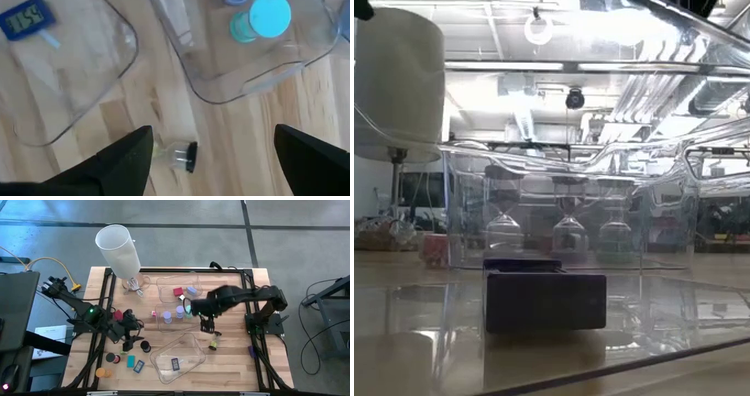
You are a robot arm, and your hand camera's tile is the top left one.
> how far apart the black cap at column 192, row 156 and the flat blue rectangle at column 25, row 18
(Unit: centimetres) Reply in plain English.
I'd say 29.4 cm.
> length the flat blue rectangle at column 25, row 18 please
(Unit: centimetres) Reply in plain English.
around 6.6 cm
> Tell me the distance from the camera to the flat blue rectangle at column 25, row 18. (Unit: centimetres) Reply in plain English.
Estimated at 29.3 cm.
